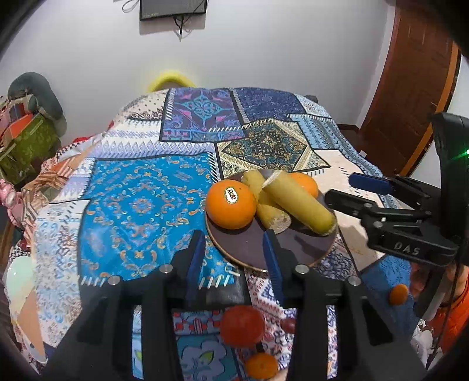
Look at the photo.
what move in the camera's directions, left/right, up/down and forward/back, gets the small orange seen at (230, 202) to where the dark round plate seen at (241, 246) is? 1.4 cm to the right, 5.6 cm down, 1.4 cm forward
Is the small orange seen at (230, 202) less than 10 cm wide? yes
